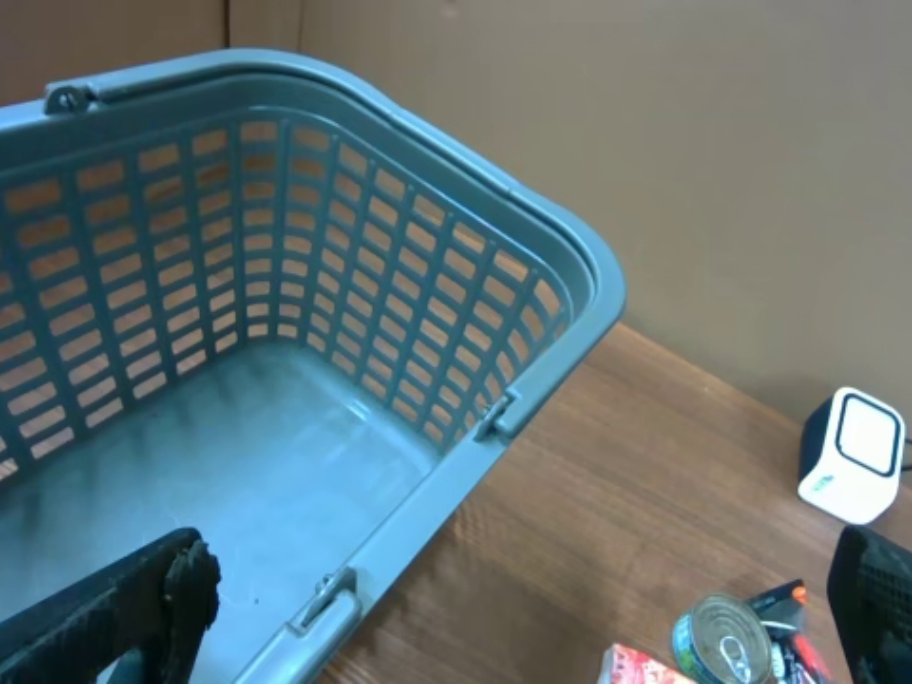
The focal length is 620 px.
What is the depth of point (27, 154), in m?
0.308
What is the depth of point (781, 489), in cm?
68.2
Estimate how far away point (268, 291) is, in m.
0.512
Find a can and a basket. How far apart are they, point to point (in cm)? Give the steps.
Can: pixel (719, 635), depth ≈ 50.0 cm
Basket: pixel (263, 310), depth ≈ 52.3 cm
Difference in the image plane ≈ 46.5 cm
Depth difference = 52.3 - 50.0 = 2.3 cm
Straight-line distance = sqrt(difference in the image plane^2 + depth difference^2) = sqrt(46.5^2 + 2.3^2) = 46.6 cm
